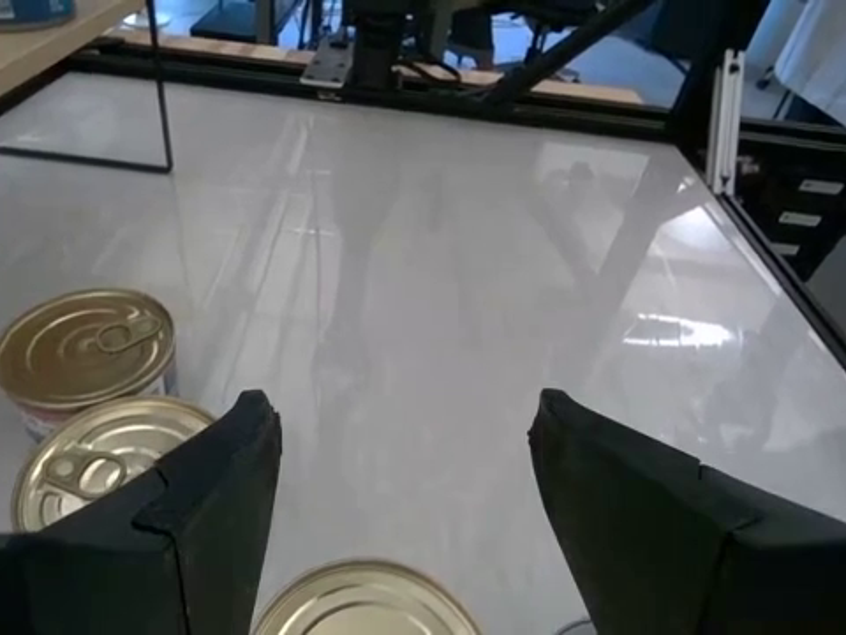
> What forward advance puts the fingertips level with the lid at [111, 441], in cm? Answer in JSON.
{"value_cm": 11.7}
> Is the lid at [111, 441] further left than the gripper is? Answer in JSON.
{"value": true}
